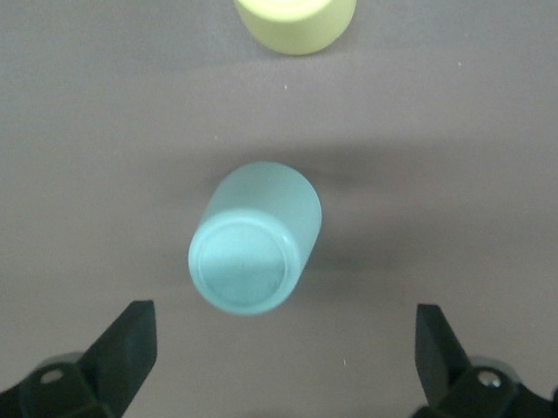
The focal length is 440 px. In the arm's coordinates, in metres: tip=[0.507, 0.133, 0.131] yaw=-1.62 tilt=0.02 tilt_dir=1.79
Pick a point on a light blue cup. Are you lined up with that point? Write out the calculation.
Light blue cup: at (252, 246)
Going straight down, the gripper lands at: (298, 263)
Error right in the picture ≈ -0.021 m
Error up in the picture ≈ 0.009 m
Picture right, in the arm's axes = (cos(yaw), sin(yaw)) = (cos(-1.62), sin(-1.62)) = (-0.049, -0.999)
Picture up, in the arm's axes = (-sin(yaw), cos(yaw)) = (0.999, -0.049)
Move = error right × picture right + error up × picture up = -0.021 × (-0.049, -0.999) + 0.009 × (0.999, -0.049) = (0.010, 0.021) m
Goal = tip + move = (0.507, 0.133) + (0.010, 0.021) = (0.517, 0.154) m
Distance to move = √(0.010² + 0.021²) = 0.023 m
Lined up (within 0.02 m)? 0.023 ≥ 0.02, so no
